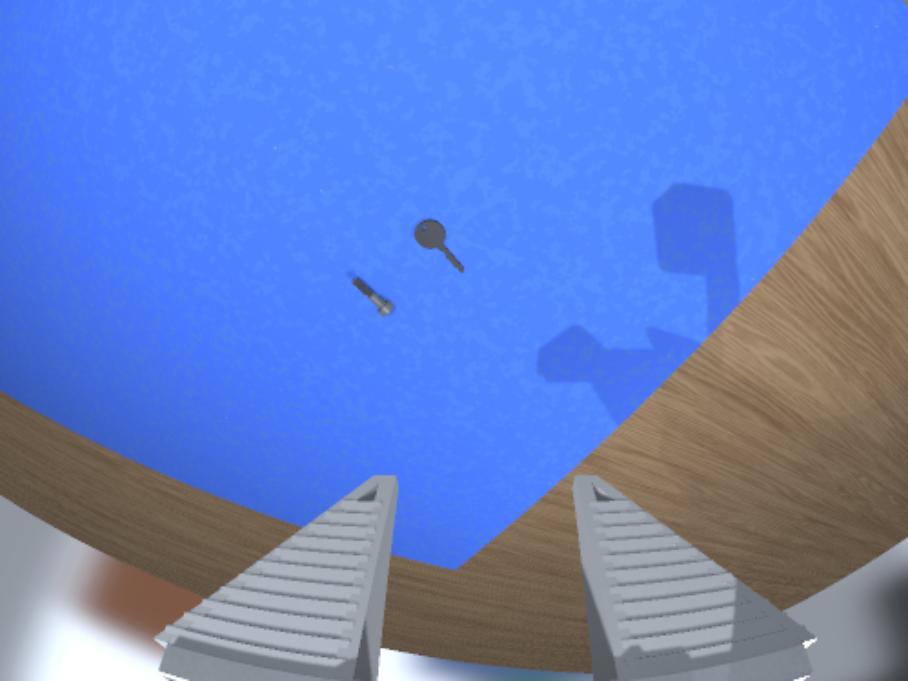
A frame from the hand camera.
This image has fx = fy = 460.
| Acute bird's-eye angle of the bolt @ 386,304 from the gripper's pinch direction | 51 degrees |
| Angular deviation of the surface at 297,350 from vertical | 90 degrees |
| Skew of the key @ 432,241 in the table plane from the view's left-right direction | 43 degrees |
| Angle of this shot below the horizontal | 52 degrees |
